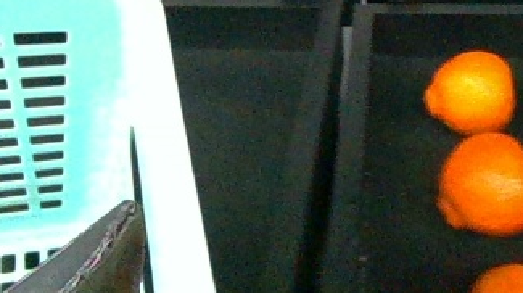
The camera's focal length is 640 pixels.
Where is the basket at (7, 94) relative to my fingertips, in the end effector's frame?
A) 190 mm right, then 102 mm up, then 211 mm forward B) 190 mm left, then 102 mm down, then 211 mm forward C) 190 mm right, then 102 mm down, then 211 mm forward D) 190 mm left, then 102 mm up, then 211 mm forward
B
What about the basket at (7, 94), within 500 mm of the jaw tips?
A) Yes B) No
A
